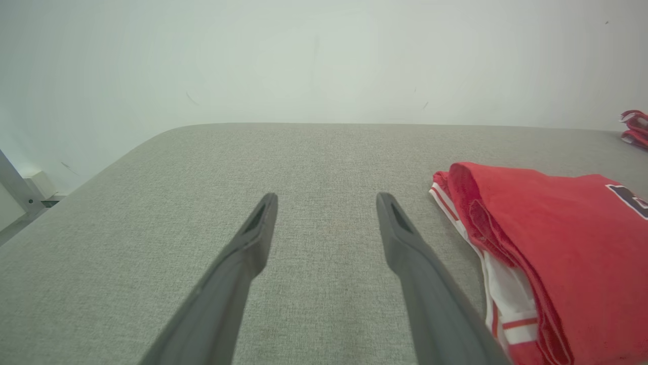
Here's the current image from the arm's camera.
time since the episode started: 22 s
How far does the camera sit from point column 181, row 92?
Around 0.619 metres.

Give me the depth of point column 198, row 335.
Around 0.054 metres.

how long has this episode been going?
it's been going for 22 seconds.

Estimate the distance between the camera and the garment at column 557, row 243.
Around 0.180 metres.

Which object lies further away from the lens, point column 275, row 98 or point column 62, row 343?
Point column 275, row 98.

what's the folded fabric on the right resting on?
it's resting on a grey surface that looks like a table.

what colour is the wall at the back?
white

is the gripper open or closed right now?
it's open

